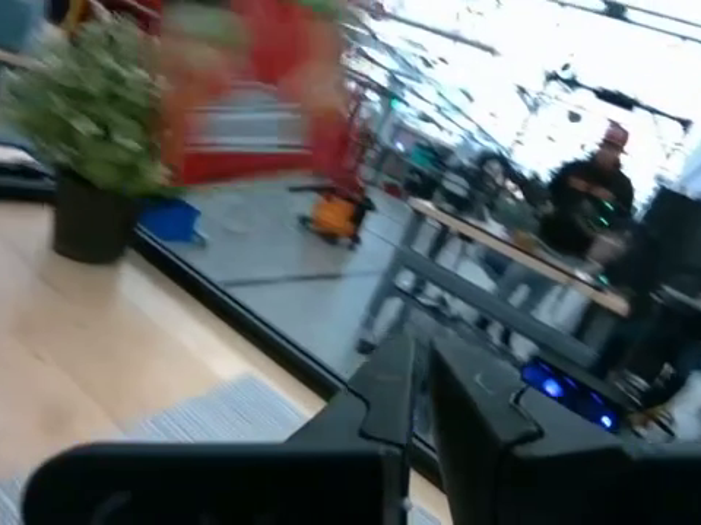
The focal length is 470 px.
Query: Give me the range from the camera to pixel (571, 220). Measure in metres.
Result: 2.80 meters, roughly.
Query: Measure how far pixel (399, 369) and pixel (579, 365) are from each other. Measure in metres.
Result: My estimate is 2.55 meters.
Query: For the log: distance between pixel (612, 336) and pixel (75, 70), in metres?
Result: Estimated: 2.71 meters.
